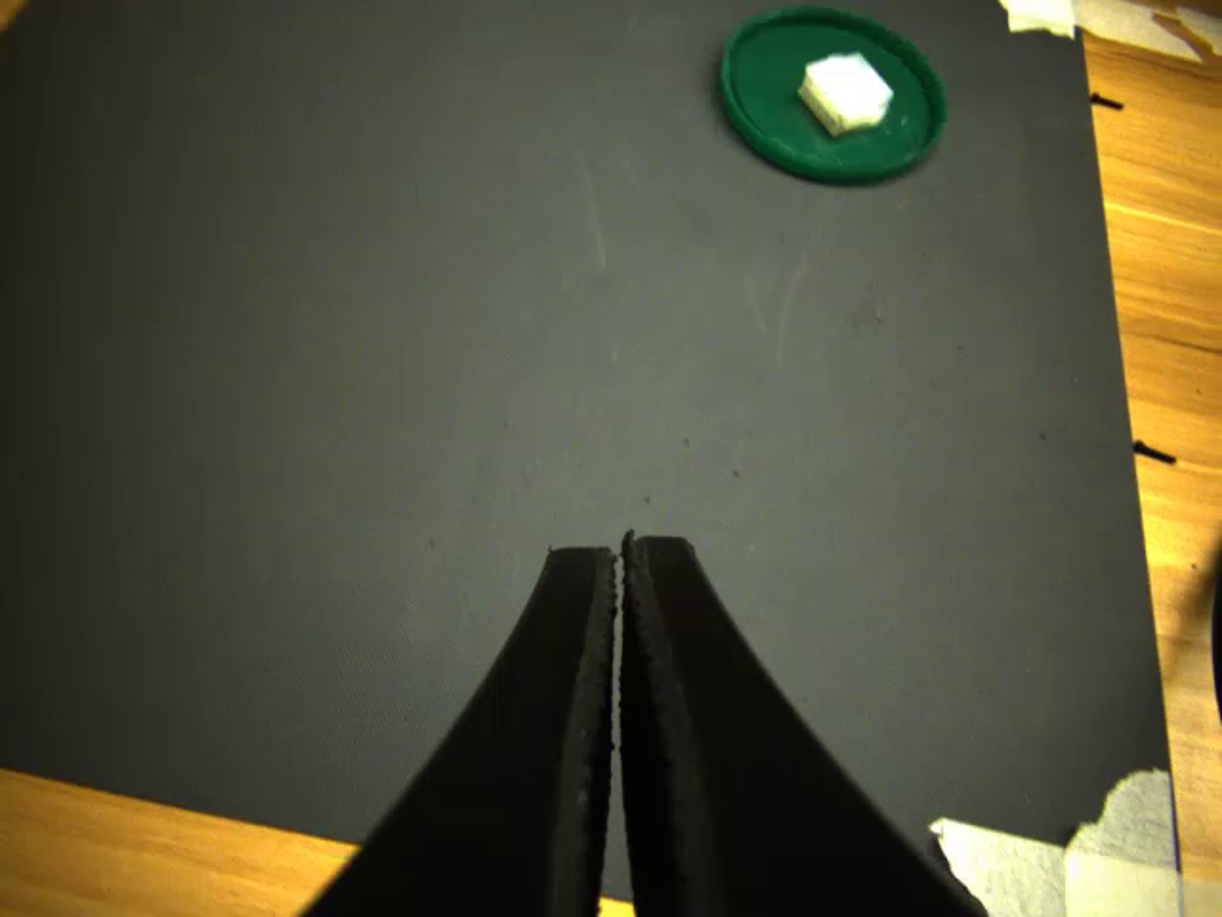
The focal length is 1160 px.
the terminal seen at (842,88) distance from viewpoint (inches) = 16.8
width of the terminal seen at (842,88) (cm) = 2.9
